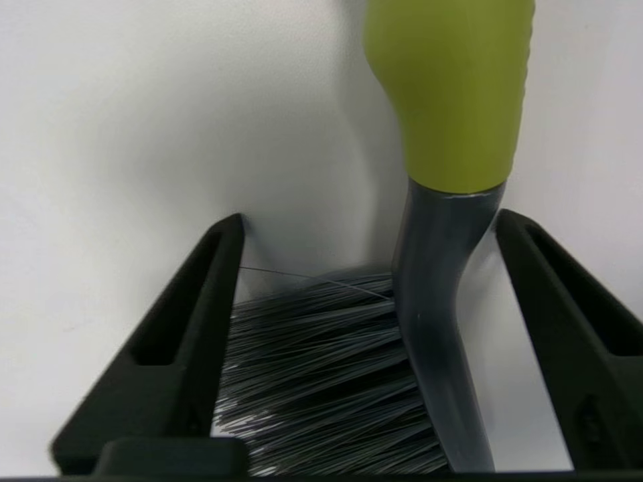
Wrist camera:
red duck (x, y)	no red duck in view
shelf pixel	shelf not visible
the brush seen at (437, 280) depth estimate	96 millimetres
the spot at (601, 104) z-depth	98 millimetres
